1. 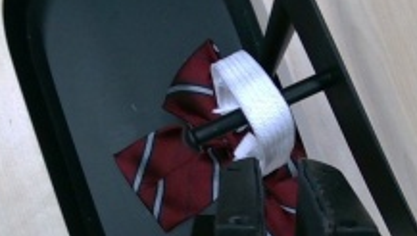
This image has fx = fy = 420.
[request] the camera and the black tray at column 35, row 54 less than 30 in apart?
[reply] yes
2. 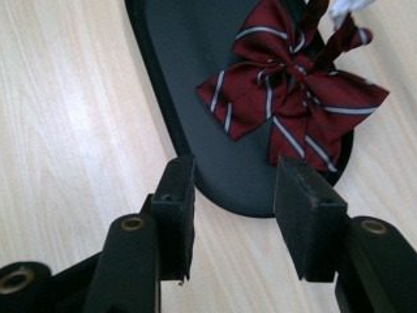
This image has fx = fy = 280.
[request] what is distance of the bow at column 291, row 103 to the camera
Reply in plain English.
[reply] The depth is 9.9 in.
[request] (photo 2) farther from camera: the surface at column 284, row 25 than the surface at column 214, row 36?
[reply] no
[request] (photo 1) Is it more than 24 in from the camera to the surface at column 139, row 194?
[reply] no
